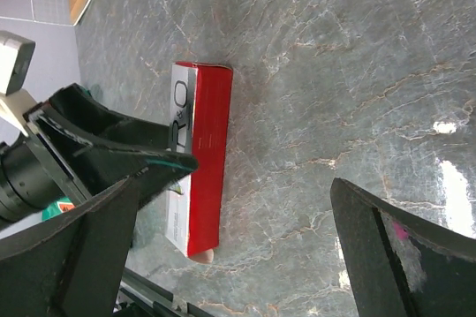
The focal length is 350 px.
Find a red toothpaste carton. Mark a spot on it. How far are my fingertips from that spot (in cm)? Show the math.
Where the fingertips would meet: at (234, 186), depth ~ 14.9 cm
Red toothpaste carton: at (201, 86), depth ~ 30.2 cm
Forward = object depth - fingertip depth = 30.2 - 14.9 = 15.3 cm
Right of the fingertips ~ -3.0 cm
Down from the fingertips ~ -6.6 cm
Distance = sqrt(forward**2 + right**2 + down**2) = sqrt(15.3**2 + (-3.0)**2 + (-6.6)**2) = 16.9 cm
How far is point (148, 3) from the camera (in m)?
0.454
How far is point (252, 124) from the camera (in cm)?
30.6
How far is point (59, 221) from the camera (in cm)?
9.7
